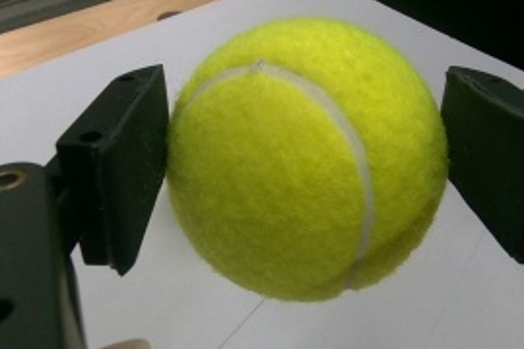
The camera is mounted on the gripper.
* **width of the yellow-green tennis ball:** 66 millimetres
